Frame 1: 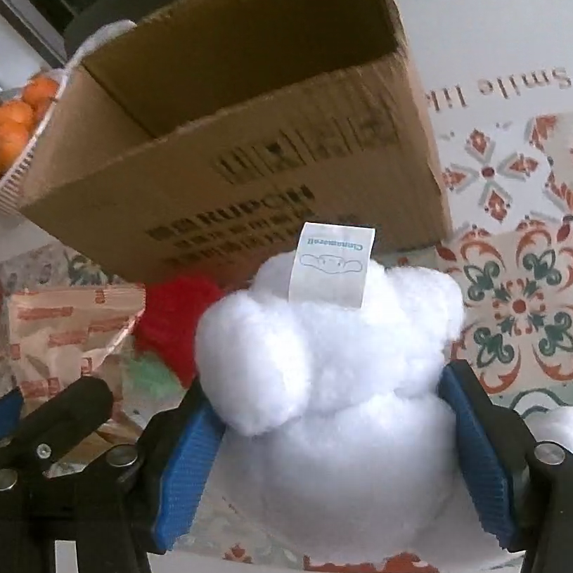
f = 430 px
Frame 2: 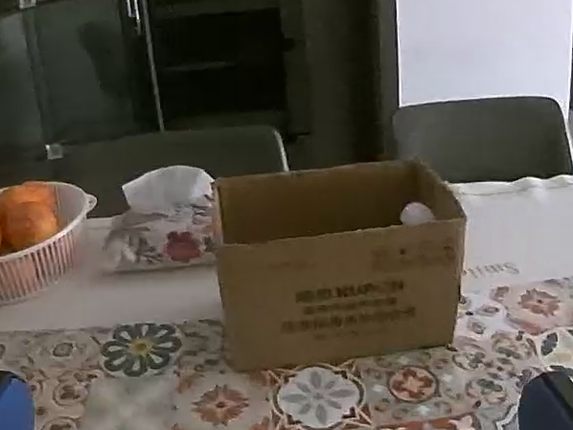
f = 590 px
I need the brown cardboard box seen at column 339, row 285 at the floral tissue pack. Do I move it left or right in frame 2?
left
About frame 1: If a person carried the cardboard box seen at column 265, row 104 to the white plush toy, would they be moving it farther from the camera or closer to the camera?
closer
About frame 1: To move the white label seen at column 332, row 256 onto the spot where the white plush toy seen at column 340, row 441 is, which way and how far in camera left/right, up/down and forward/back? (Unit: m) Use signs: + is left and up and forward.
[-0.002, -0.042, -0.012]
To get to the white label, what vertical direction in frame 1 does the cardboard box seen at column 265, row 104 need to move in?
down
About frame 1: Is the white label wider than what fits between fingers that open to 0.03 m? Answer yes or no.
no
